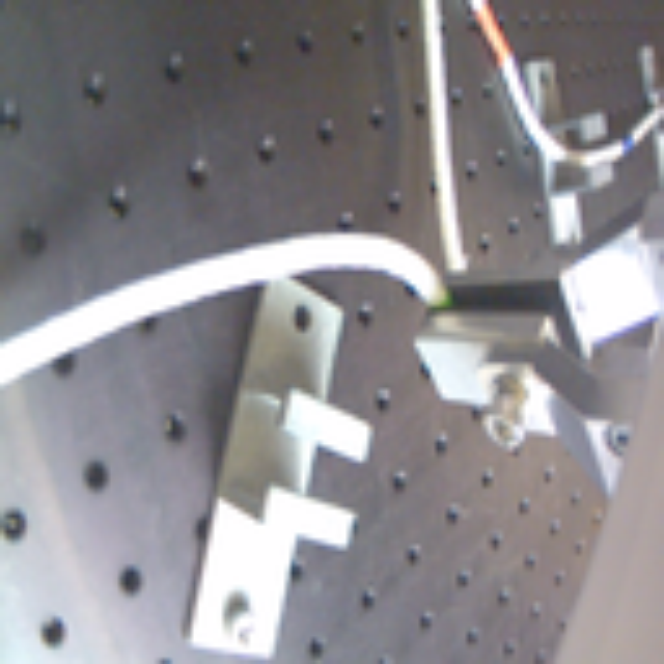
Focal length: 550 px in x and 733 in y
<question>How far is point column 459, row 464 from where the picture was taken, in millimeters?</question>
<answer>222 millimeters</answer>
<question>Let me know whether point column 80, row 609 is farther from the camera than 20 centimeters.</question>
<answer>Nope</answer>
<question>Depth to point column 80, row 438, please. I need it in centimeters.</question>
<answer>13.3 centimeters</answer>
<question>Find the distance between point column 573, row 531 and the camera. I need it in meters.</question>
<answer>0.285 meters</answer>
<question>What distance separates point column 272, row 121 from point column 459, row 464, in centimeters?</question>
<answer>12.7 centimeters</answer>
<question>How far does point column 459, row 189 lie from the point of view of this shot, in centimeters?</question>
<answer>22.4 centimeters</answer>
